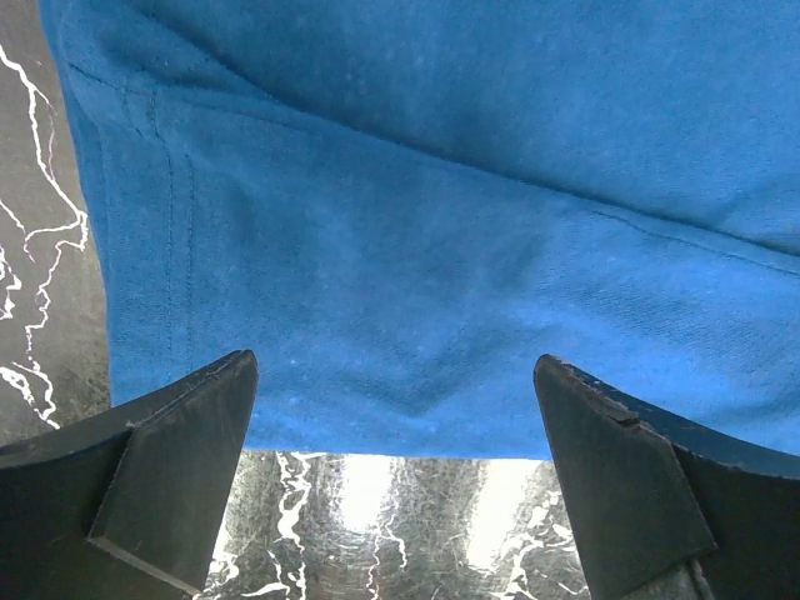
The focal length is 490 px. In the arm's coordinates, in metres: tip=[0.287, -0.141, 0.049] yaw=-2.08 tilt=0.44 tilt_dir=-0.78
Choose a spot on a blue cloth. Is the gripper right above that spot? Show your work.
Blue cloth: at (404, 199)
Where the gripper would land: (384, 314)
Gap right in the picture: about 0.007 m
Gap up in the picture: about 0.043 m
Picture right, in the arm's axes = (cos(yaw), sin(yaw)) = (cos(-2.08), sin(-2.08)) = (-0.487, -0.873)
Picture up, in the arm's axes = (-sin(yaw), cos(yaw)) = (0.873, -0.487)
Move = gap right * picture right + gap up * picture up = 0.007 * (-0.487, -0.873) + 0.043 * (0.873, -0.487) = (0.034, -0.027) m
Target = tip + move = (0.287, -0.141) + (0.034, -0.027) = (0.321, -0.168) m
Length of the move = sqrt(0.034^2 + (-0.027)^2) = 0.043 m
Lined up (within 0.02 m)? 0.043 >= 0.02, so no
